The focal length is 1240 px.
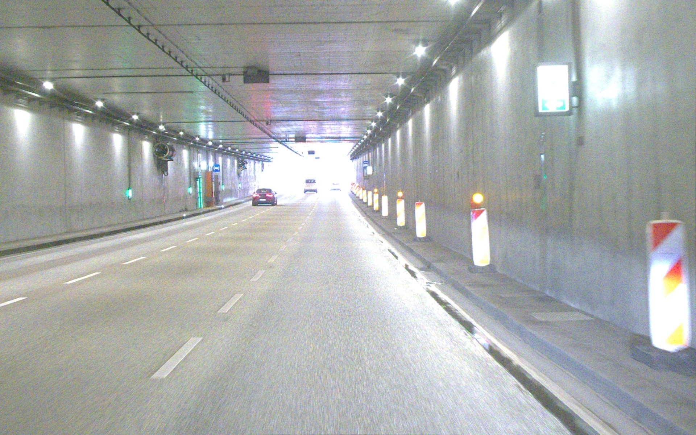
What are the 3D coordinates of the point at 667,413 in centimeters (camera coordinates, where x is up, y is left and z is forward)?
(-131, -212, 817)

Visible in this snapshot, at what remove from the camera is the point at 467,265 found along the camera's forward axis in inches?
992

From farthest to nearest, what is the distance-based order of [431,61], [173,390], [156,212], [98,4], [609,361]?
[156,212]
[431,61]
[98,4]
[609,361]
[173,390]

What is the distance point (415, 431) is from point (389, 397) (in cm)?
151

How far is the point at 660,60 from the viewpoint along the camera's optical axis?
11.7 meters

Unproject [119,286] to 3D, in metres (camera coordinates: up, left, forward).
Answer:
(-1.27, 3.94, 21.60)

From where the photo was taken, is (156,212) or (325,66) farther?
(156,212)

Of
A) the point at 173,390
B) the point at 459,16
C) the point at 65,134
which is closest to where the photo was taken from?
the point at 173,390

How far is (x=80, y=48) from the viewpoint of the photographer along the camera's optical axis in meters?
30.1

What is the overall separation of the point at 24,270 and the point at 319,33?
27.2 ft

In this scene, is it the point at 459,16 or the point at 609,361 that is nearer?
the point at 609,361

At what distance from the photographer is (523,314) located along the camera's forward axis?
49.8 ft

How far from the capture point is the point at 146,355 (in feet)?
39.9

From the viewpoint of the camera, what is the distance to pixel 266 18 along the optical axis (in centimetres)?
2520

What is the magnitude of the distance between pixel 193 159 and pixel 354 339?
65855 mm

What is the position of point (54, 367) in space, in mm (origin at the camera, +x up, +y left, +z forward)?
(-1397, 2660, 11340)

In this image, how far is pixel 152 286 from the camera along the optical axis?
70.0 feet

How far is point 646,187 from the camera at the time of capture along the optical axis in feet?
40.4

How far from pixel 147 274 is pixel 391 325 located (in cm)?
981

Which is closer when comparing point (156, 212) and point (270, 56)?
point (270, 56)

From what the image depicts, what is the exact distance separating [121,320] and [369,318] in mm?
3152

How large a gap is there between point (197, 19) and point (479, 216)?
294 inches

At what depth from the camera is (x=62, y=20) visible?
82.7 ft
